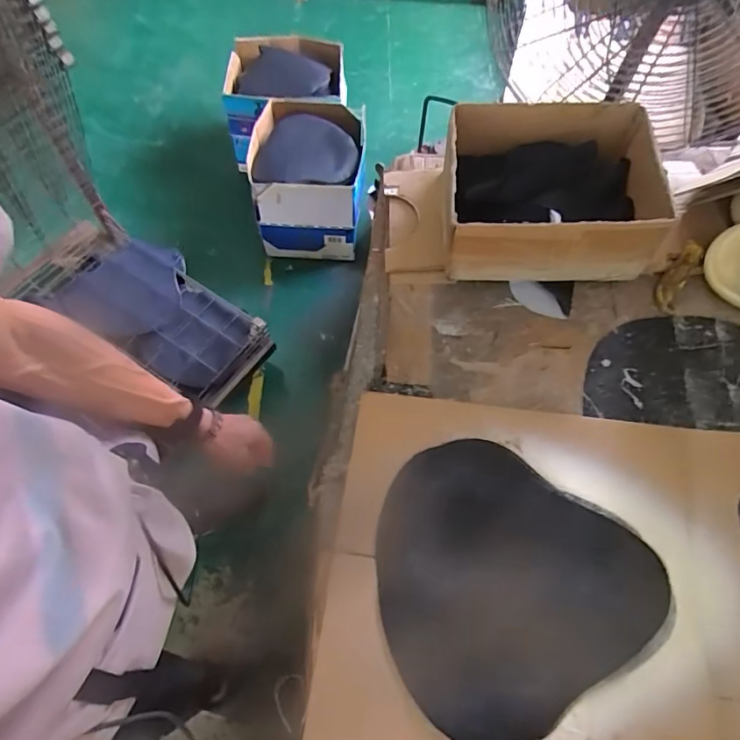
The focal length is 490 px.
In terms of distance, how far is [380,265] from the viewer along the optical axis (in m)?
0.93

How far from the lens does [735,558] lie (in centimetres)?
64.9

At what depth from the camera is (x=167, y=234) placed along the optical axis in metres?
2.04

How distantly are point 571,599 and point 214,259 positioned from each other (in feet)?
5.68

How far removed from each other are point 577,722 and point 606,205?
29.67 inches

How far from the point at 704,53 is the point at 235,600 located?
1.68m

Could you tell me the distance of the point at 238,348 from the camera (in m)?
1.46

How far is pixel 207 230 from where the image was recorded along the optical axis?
2005 millimetres

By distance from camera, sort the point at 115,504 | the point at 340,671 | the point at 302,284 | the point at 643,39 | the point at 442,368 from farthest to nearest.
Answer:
1. the point at 302,284
2. the point at 643,39
3. the point at 442,368
4. the point at 340,671
5. the point at 115,504

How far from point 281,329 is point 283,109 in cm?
82.2

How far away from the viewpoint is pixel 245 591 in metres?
1.37

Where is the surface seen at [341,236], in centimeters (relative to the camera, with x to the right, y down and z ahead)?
(-10.4, -49.0, 178.7)

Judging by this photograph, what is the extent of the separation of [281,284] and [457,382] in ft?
3.97

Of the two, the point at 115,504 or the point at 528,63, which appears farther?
the point at 528,63

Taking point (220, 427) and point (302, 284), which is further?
point (302, 284)

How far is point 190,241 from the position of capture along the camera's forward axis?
78.12 inches

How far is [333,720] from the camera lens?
0.58 m

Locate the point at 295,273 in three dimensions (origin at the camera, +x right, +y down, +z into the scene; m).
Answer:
(-0.284, -0.364, 1.849)

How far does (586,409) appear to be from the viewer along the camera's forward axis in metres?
0.76

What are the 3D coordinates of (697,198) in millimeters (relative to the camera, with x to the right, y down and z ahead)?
(581, -304, 866)

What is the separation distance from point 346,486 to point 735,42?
1.08 meters

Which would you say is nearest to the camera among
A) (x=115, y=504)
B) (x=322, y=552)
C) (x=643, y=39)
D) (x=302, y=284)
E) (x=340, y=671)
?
(x=115, y=504)
